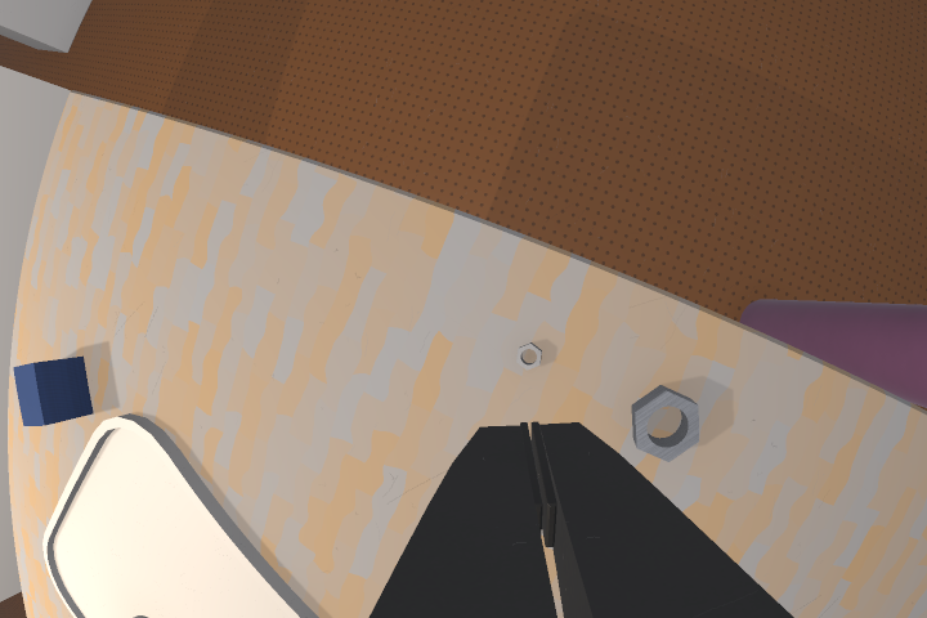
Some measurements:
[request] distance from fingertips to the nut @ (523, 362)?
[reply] 10cm in a straight line.
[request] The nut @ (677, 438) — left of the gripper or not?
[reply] no
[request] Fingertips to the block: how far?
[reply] It measures 31cm.
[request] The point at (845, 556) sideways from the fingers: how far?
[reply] Probably 17cm right.
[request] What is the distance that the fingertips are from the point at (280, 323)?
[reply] Approximately 17cm.
